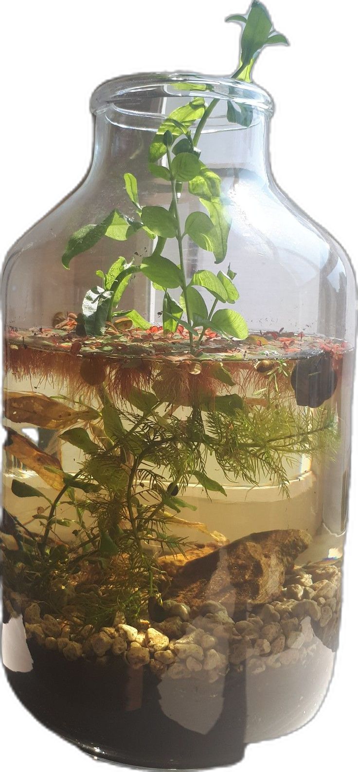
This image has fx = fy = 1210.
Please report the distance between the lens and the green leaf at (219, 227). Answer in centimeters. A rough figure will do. 65 cm
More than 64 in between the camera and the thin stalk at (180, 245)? no
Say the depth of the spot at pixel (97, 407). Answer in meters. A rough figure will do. 0.65 m
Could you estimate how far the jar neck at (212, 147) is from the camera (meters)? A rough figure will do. 0.70 m
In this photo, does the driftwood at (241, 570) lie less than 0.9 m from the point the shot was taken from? yes
